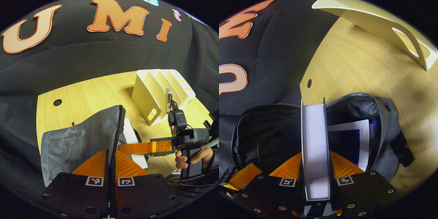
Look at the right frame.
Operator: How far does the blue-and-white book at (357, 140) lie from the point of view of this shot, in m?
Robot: 0.197 meters
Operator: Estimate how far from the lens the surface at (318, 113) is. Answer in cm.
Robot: 12.8 centimeters
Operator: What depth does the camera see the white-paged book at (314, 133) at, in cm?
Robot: 11.8 centimeters
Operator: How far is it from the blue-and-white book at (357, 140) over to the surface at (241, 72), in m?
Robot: 0.652 meters
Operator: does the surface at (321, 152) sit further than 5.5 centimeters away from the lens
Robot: yes
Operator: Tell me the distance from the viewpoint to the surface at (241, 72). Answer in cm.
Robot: 35.1 centimeters
